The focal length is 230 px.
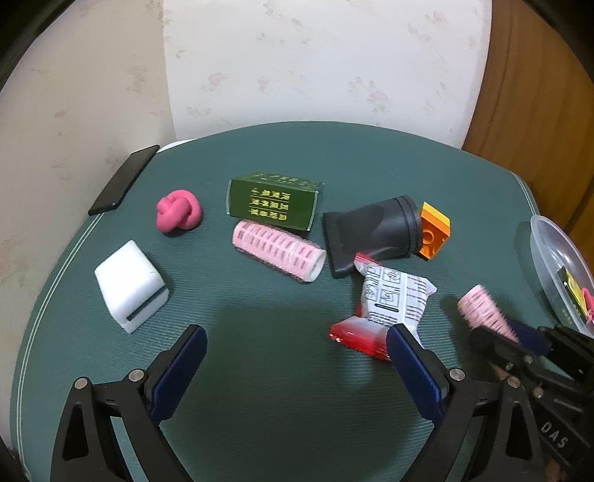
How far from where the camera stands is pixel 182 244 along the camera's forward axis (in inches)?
7.75

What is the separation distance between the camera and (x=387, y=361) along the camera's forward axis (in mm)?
129

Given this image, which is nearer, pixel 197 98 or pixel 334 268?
pixel 334 268

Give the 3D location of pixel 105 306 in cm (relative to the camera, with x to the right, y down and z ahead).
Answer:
(-17.3, 5.5, 14.7)

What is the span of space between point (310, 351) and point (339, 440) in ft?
0.206

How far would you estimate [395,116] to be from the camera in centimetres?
49.9

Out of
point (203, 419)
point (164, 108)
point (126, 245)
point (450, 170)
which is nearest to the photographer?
point (203, 419)

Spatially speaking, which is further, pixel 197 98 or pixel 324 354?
pixel 197 98

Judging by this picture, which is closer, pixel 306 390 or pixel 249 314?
pixel 306 390

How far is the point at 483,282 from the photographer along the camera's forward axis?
169 mm

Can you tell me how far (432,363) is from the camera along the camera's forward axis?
0.060 metres

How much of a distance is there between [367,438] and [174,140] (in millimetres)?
685

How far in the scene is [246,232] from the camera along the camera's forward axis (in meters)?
0.175

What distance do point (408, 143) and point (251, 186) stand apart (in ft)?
0.808

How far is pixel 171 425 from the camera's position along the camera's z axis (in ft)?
0.303

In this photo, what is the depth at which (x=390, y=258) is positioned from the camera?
0.177m

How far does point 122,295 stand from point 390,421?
7.57 inches

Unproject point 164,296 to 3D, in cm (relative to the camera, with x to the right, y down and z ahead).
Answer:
(-10.0, 4.0, 14.9)

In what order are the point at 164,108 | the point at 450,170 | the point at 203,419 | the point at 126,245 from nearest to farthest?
the point at 203,419 < the point at 126,245 < the point at 450,170 < the point at 164,108

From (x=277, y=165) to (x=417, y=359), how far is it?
0.801 ft

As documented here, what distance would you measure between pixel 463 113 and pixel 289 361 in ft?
2.380

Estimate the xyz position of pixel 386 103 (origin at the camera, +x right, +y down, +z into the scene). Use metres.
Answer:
(0.224, -0.354, 0.476)

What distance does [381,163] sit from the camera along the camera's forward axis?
0.259 meters
